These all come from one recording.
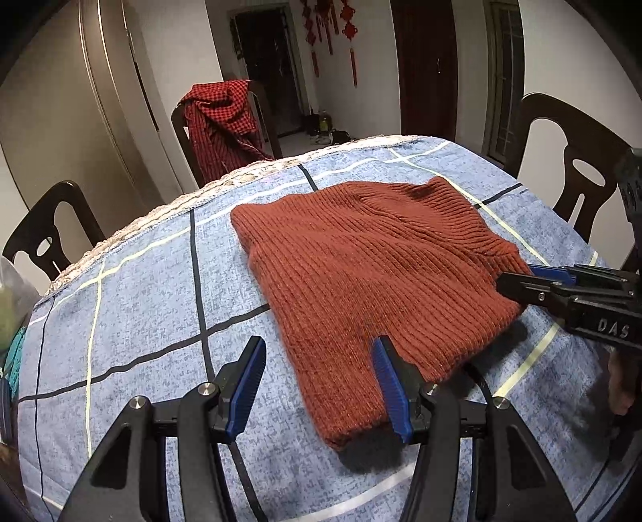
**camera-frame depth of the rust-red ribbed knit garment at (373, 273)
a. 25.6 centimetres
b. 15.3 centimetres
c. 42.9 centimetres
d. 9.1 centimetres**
b

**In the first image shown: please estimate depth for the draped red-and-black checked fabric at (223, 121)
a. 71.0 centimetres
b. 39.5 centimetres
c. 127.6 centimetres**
a

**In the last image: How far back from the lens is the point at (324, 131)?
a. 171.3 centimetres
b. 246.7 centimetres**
b

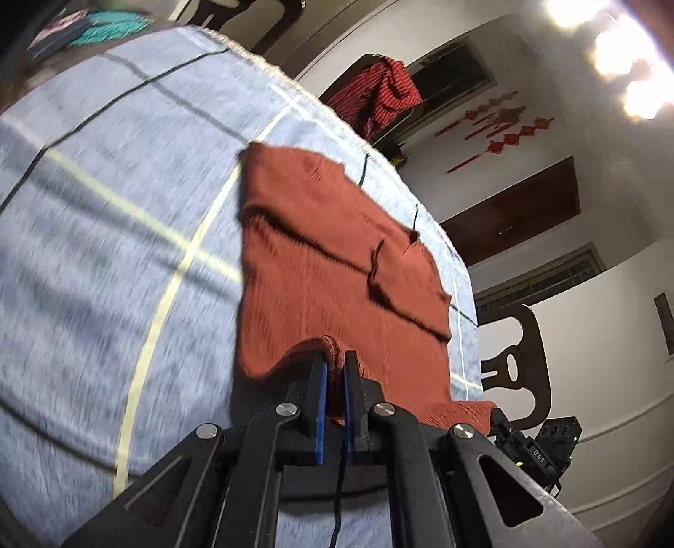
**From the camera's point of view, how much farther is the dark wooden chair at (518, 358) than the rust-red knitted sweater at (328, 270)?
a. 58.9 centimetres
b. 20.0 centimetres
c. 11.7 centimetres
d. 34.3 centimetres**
d

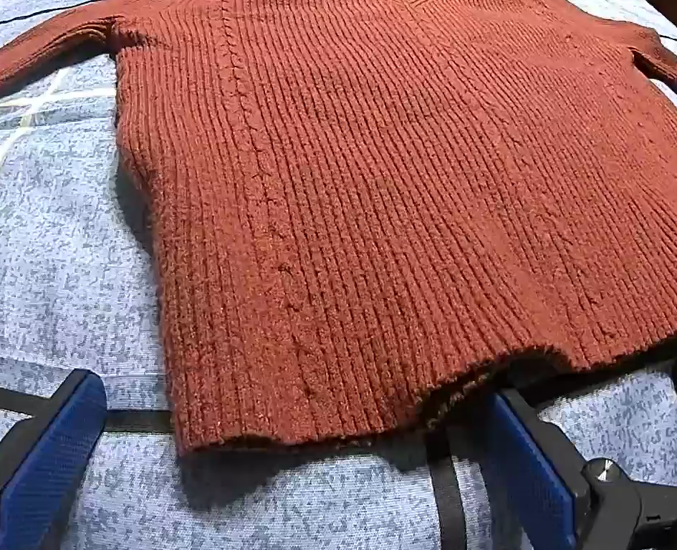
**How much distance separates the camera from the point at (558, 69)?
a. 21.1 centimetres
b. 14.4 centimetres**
a

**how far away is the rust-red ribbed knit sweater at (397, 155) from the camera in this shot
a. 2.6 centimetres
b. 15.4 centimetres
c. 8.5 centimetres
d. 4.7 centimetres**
b

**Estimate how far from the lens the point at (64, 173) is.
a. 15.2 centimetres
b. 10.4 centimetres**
a

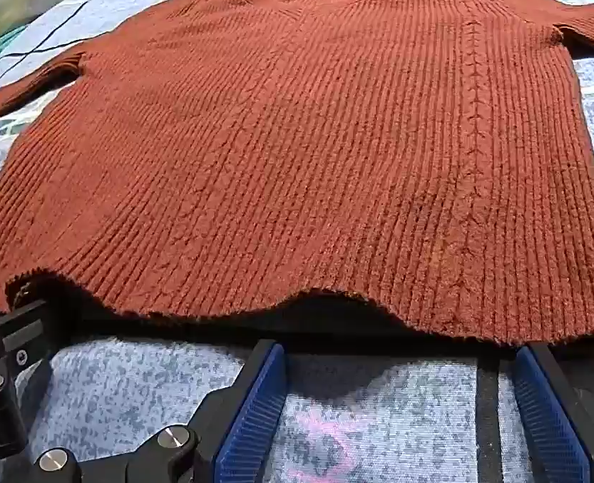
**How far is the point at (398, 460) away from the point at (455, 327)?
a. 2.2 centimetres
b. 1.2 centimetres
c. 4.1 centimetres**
c

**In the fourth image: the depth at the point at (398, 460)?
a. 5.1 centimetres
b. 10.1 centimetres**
b

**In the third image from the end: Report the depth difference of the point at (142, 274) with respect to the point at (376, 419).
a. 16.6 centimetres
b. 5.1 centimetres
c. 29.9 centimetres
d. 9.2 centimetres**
b

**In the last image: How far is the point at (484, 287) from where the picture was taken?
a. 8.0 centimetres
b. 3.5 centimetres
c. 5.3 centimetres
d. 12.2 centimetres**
d

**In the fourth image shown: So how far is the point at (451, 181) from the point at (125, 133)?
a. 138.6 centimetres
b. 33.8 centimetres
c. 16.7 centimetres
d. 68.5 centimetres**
c

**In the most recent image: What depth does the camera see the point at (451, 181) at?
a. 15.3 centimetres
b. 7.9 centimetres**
a

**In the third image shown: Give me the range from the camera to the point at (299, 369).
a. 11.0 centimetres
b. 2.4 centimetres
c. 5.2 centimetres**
a

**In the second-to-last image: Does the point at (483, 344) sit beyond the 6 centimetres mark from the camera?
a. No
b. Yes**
b

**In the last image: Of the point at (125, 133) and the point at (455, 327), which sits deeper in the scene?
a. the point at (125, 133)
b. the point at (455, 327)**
a

